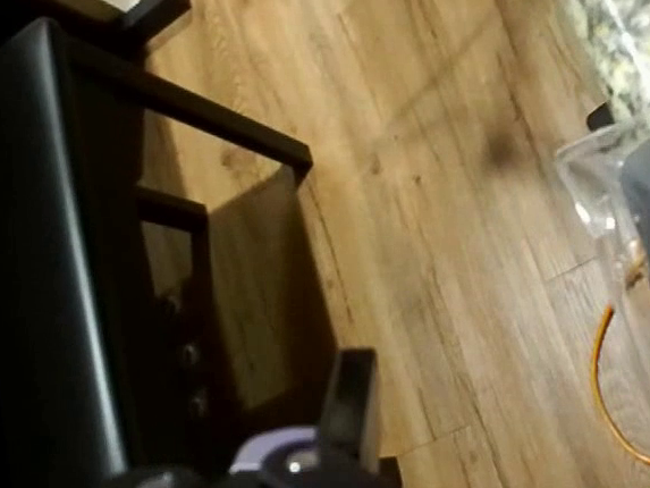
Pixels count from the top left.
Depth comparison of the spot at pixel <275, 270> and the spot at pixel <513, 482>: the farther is the spot at pixel <275, 270>.
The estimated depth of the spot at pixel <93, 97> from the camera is 106 cm.
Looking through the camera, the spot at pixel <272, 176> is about 139 cm away.
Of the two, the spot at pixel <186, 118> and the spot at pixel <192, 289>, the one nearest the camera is the spot at pixel <186, 118>.
